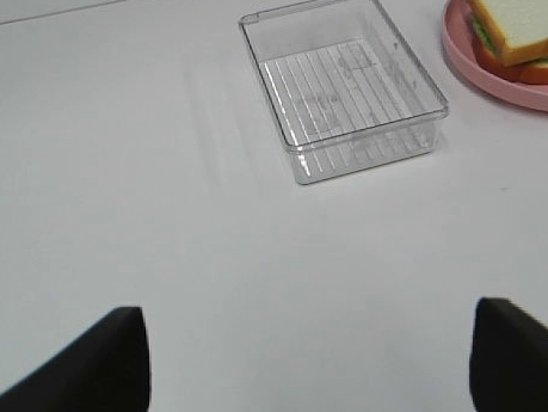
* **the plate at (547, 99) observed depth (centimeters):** 48.2
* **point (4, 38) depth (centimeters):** 65.4
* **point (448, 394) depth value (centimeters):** 35.8
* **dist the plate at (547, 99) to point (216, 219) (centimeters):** 29.1
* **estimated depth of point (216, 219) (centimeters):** 46.4
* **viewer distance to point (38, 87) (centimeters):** 59.2
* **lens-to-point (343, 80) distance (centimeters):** 55.5
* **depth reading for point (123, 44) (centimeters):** 62.7
